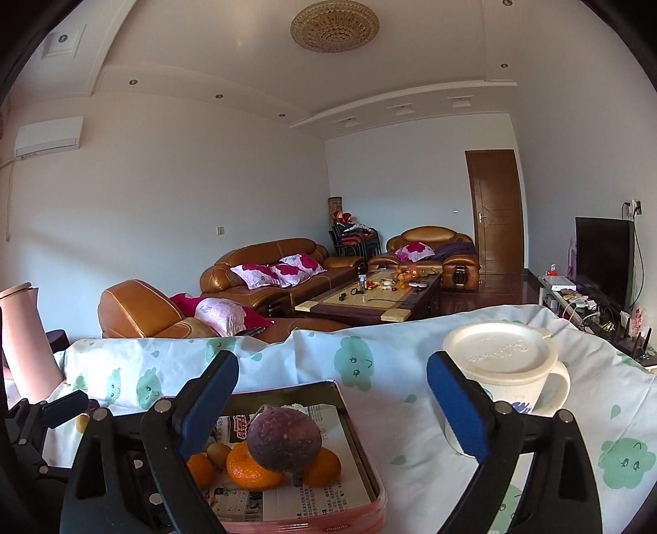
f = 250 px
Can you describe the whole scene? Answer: In the foreground, a pair of dark gripper jaws with blue pads reaches over a table covered by a pale cloth with green cartoon shapes, where a newspaper-lined container of fruit and a white lidded mug sit. Behind it is a living room with brown leather sofas, patterned cushions and a low table. A television stands on the right, and an air conditioner is mounted high on the left wall.
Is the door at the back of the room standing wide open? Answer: No, the door is closed.
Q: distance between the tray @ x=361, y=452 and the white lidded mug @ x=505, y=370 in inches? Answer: 5.0 inches
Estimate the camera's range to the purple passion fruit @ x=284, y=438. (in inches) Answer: 5.2 inches
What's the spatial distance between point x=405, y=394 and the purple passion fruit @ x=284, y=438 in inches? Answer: 6.3 inches
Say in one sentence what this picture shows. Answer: It shows a living room seen from over a cloth-covered table, with two dark gripper jaws in front of a container of fruit and a lidded mug.
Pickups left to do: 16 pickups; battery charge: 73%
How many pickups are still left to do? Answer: There are 16 pickups left to do.
